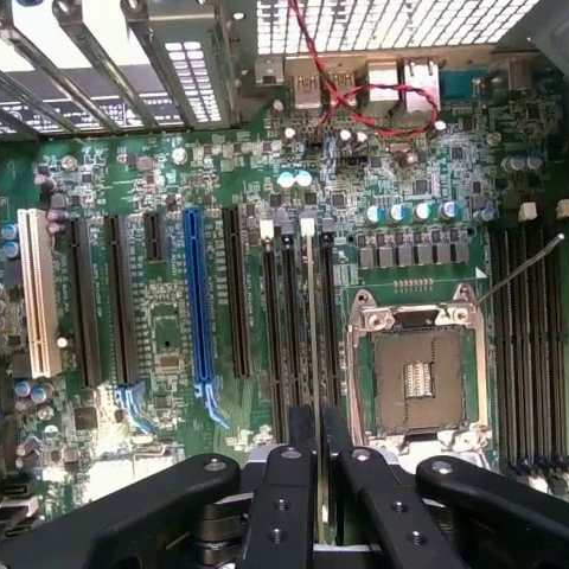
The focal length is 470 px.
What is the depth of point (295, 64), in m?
0.22
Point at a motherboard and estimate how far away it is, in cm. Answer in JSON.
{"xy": [160, 178], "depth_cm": 25.1}
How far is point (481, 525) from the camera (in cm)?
9.2
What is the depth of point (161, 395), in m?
0.26
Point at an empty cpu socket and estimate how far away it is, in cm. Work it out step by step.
Location: (417, 381)
Endpoints: (418, 330), (420, 432)
Apparent span = √((420 - 418)² + (432 - 330)²) = 102 px
True span ≈ 5.7 cm
Distance = focal length · true span / apparent span = 470 · 5.7 / 102 = 26.3 cm
